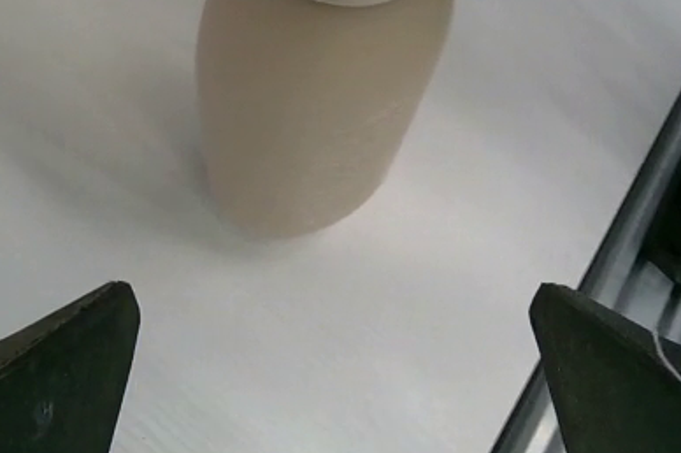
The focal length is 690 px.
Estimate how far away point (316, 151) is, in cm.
21.8
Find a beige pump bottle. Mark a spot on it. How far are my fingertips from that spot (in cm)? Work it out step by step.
Where the fingertips would meet: at (339, 308), depth ~ 14.9 cm
Beige pump bottle: at (316, 62), depth ~ 18.5 cm
Forward = object depth - fingertip depth = 18.5 - 14.9 = 3.6 cm
Right of the fingertips ~ -0.7 cm
Down from the fingertips ~ -6.2 cm
Distance = sqrt(forward**2 + right**2 + down**2) = sqrt(3.6**2 + (-0.7)**2 + (-6.2)**2) = 7.2 cm
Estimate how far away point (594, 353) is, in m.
0.121
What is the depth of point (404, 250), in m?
0.343
